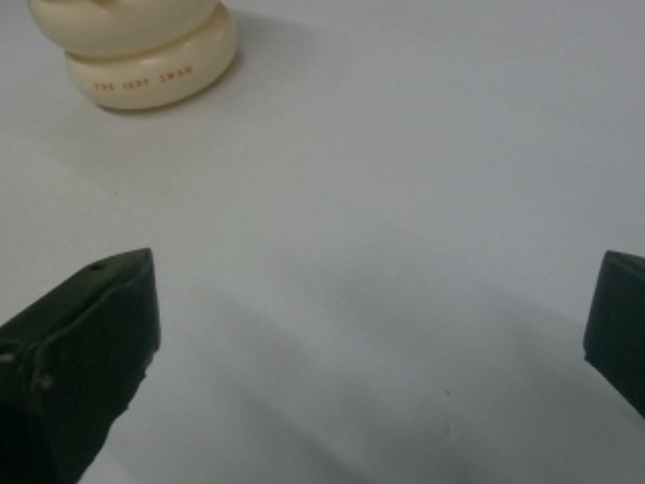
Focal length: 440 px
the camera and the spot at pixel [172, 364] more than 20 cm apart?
No
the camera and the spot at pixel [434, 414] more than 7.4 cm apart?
Yes
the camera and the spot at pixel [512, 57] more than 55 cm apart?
No
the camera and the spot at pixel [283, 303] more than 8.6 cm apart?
Yes
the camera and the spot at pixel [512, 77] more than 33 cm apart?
No
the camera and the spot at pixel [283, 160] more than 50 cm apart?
No
